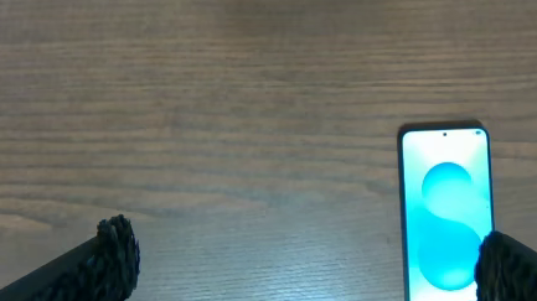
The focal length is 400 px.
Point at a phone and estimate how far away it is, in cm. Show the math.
Location: (444, 149)
Endpoints: (401, 226), (493, 221)
Span in pixels = sqrt((493 - 401)^2 + (226 - 221)^2) = 92 px
Physical span: about 7.6 cm
Depth = focal length * physical span / span in pixels = 400 * 7.6 / 92 = 33.0 cm
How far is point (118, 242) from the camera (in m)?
0.09
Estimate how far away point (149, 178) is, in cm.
30.8
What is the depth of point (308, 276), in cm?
31.6
